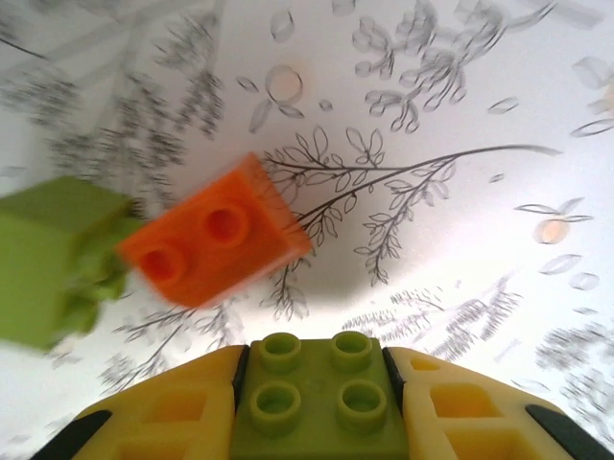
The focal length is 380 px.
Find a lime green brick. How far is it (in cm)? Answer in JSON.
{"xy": [317, 402], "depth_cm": 7.5}
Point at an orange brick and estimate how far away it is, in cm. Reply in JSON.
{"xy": [235, 232], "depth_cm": 7.5}
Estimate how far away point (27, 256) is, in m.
0.076
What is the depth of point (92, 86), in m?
0.094
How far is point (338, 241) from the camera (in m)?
0.111
